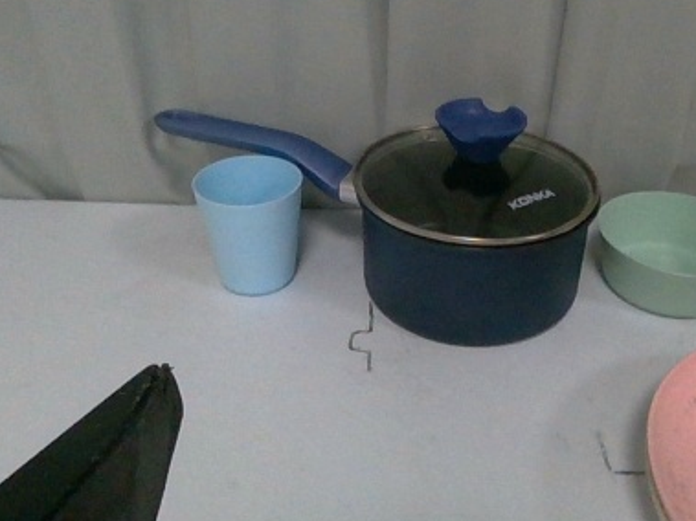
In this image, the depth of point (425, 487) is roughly 40.6 centimeters.
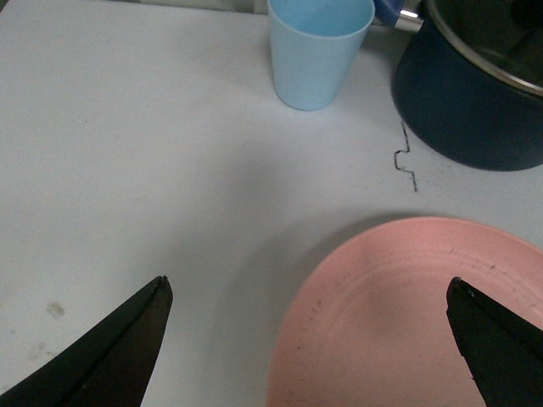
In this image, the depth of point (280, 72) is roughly 28.0 centimeters.
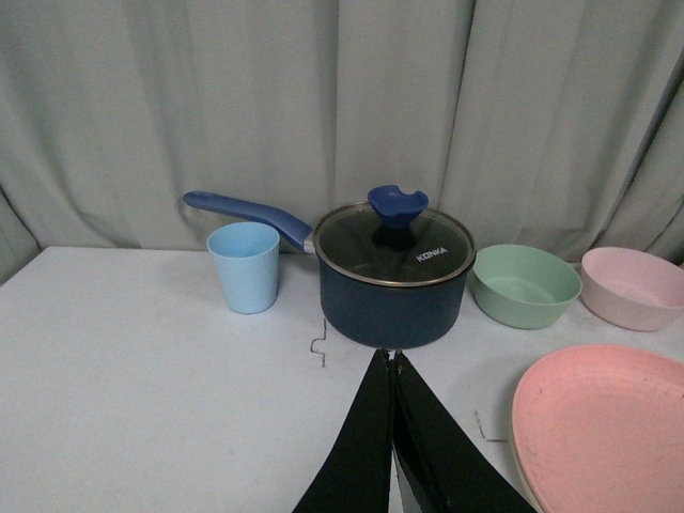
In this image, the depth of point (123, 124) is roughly 46.2 centimeters.
